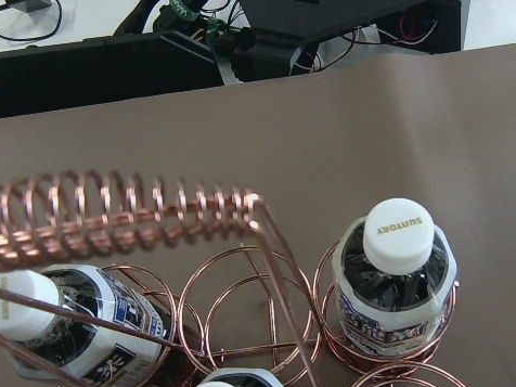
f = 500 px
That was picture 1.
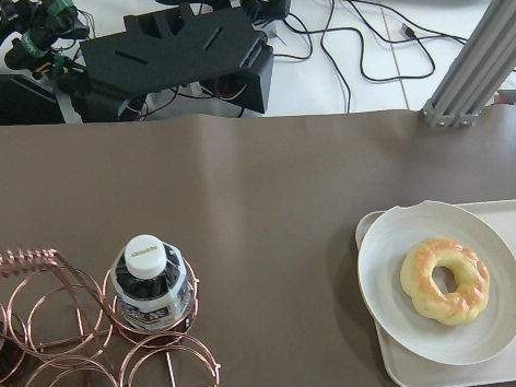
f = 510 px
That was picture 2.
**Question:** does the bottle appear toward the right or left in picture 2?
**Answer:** Left

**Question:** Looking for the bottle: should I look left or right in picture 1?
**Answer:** Right

